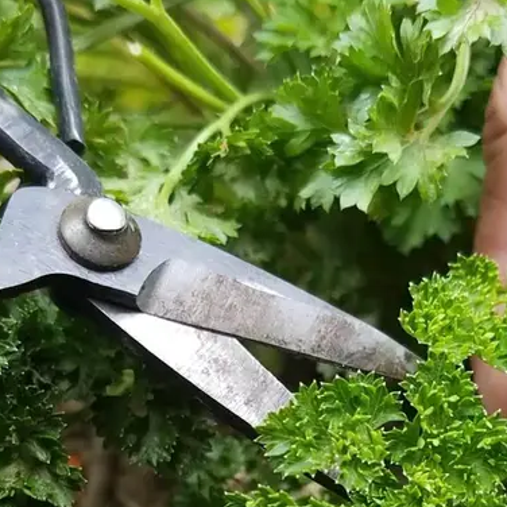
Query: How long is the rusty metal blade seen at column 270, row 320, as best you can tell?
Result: The actual length of the rusty metal blade seen at column 270, row 320 is close to 1.5in.
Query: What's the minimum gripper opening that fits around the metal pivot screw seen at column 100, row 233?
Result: In reality, the metal pivot screw seen at column 100, row 233 is 0.4in wide.
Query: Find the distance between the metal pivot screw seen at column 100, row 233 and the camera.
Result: The metal pivot screw seen at column 100, row 233 lies at roughly 8.1in from the camera.
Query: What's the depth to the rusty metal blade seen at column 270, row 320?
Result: Looking through the camera, the rusty metal blade seen at column 270, row 320 is about 8.1in away.
